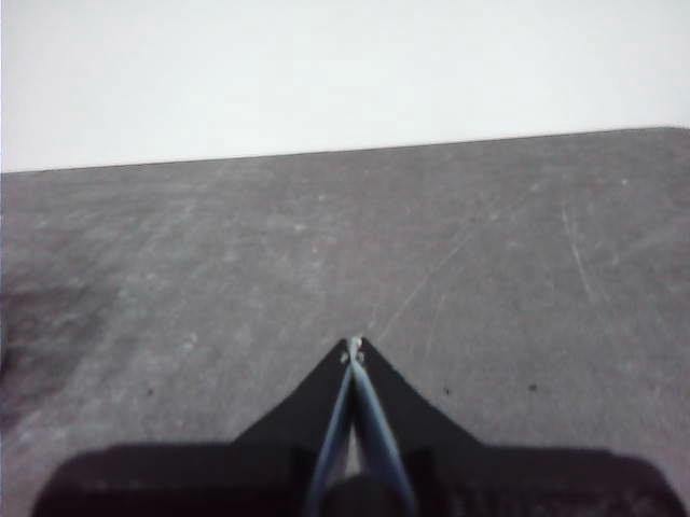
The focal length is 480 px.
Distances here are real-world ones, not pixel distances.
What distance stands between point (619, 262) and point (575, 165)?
242mm

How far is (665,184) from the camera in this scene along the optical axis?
0.542 m

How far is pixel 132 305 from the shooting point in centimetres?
42.2

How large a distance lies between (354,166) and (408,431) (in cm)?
63.0

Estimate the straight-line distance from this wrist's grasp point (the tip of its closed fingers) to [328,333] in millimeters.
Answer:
235

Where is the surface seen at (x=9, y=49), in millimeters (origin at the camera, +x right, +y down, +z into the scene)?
(-506, -307, 711)

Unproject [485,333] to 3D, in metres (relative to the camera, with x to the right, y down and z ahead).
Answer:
(0.095, 0.055, 0.349)

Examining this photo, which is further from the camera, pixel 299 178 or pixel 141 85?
pixel 141 85

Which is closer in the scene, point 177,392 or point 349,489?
point 349,489

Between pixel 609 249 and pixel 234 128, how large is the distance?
0.558 m

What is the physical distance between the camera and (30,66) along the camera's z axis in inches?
28.41

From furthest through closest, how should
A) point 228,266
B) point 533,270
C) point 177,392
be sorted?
1. point 228,266
2. point 533,270
3. point 177,392

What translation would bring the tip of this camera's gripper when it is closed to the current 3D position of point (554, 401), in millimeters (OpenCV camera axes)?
(120, 60, 157)

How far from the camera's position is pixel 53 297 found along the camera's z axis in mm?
444

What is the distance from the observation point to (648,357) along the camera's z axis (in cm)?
31.5

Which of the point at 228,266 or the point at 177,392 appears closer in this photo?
the point at 177,392

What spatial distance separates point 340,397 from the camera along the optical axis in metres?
0.101

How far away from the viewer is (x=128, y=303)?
1.398ft

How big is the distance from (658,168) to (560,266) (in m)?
0.278

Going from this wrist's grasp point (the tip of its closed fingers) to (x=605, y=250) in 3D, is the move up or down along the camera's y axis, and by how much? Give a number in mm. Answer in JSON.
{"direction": "up", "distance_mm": 32}

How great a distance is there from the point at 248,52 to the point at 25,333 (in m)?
0.484

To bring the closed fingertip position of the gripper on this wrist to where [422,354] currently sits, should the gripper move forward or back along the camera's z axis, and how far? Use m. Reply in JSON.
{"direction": "forward", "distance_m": 0.202}

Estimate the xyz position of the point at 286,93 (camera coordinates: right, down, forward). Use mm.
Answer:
(-101, -246, 728)

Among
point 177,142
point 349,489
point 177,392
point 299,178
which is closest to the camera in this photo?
point 349,489

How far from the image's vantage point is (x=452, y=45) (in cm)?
68.8

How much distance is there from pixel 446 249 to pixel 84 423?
1.049 ft

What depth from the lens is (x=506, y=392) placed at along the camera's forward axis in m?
0.300
